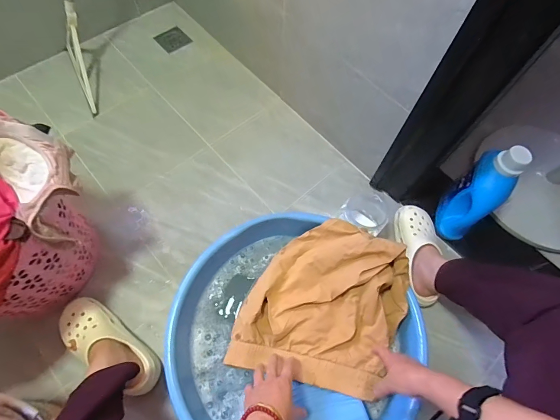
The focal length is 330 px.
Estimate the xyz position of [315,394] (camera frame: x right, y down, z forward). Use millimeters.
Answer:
(63, 323, 570)

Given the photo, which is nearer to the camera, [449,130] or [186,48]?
[449,130]

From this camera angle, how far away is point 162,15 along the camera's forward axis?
115.6 centimetres

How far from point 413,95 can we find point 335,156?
13.52 inches

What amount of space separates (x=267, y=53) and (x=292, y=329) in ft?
2.48

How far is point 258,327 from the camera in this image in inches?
25.58

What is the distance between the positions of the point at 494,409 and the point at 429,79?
0.50 m

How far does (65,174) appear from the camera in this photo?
0.55 meters

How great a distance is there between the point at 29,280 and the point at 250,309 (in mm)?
401

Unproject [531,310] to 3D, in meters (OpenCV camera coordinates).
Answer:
(0.366, 0.146, 0.468)

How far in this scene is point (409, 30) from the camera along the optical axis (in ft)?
1.82

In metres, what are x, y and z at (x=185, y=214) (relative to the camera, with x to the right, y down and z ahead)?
(-0.249, 0.011, 0.868)

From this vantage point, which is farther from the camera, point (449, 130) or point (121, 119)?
point (121, 119)

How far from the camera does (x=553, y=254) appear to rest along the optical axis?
815 millimetres

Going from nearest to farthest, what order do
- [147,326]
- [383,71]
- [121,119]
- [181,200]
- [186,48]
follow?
[383,71] < [147,326] < [181,200] < [121,119] < [186,48]

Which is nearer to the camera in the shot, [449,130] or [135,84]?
[449,130]

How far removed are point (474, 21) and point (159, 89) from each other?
88.6 centimetres

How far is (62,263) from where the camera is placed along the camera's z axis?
654mm

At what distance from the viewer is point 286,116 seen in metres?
1.00

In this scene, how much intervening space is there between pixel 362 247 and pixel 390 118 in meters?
0.30

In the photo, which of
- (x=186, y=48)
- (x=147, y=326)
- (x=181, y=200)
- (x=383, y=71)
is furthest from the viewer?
(x=186, y=48)

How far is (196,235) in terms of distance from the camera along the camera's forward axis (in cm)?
84.1

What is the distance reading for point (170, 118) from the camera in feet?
3.30
